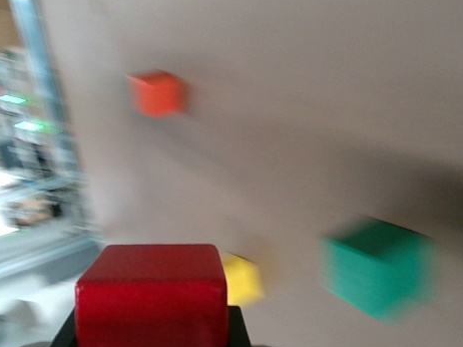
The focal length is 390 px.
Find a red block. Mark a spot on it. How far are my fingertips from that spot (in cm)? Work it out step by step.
Where the fingertips would meet: at (160, 324), depth ≈ 16.4 cm
Red block: at (150, 301), depth ≈ 12.7 cm
Ahead = object depth - fingertip depth = 12.7 - 16.4 = -3.7 cm
Right of the fingertips ≈ -0.1 cm
Down from the fingertips ≈ -2.1 cm
Distance = sqrt(ahead^2 + right^2 + down^2) = sqrt((-3.7)^2 + (-0.1)^2 + (-2.1)^2) = 4.3 cm
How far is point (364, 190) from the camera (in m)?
0.302
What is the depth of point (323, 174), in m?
0.336
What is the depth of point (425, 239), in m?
0.267
